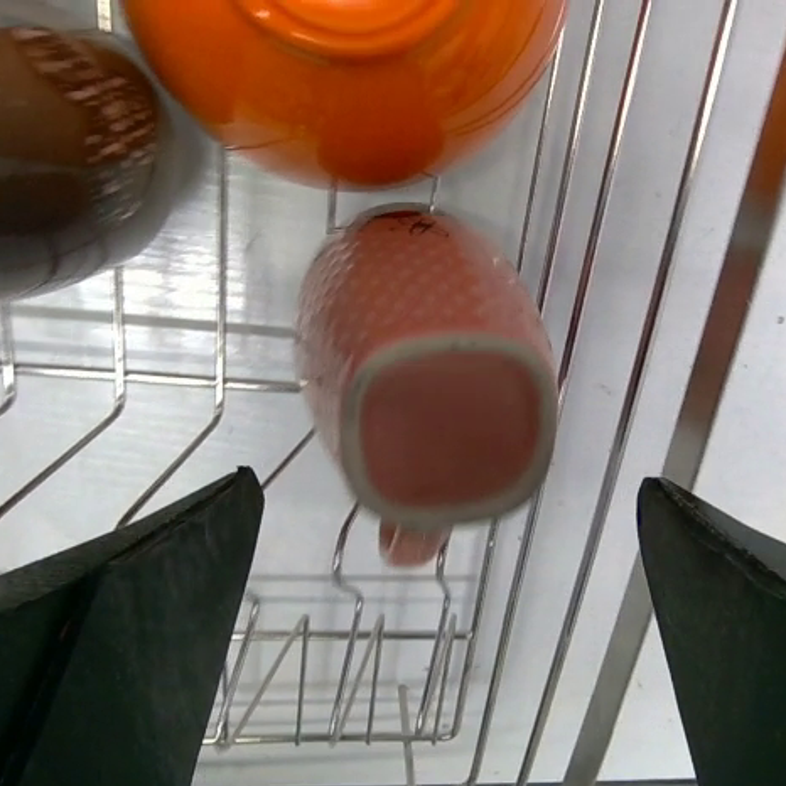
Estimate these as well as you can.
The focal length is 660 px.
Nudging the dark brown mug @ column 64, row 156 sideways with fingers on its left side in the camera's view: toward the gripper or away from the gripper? toward the gripper
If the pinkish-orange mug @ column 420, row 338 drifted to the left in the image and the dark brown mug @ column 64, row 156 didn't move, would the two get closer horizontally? yes
